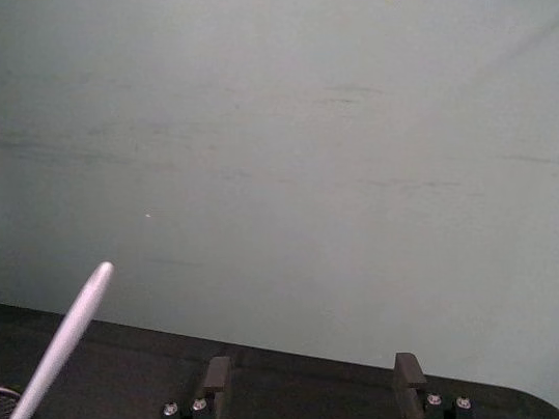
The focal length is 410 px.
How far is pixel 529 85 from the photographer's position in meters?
0.599

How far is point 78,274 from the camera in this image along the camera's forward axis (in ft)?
2.848

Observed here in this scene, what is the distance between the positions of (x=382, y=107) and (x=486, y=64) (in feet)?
0.529

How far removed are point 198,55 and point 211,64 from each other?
0.086ft

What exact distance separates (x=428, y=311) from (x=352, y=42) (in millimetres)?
479

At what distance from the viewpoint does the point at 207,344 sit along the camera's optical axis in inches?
17.48

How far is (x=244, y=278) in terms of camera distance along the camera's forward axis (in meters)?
0.785

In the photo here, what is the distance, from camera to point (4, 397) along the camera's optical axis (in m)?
0.238

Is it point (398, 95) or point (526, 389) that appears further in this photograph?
point (526, 389)

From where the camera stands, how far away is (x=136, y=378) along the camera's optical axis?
39.8cm

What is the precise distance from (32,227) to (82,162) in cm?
20.3

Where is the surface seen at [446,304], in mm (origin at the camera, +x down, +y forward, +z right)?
(169, 715, 296)

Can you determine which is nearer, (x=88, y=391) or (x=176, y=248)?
(x=88, y=391)

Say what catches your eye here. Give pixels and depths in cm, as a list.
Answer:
- spoon handle (58,346): 20.5 cm

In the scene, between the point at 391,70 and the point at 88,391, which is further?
the point at 391,70

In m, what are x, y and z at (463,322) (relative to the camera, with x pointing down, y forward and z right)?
(0.201, 0.718, 0.328)

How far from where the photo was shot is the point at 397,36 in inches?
24.38

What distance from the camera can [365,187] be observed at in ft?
2.265
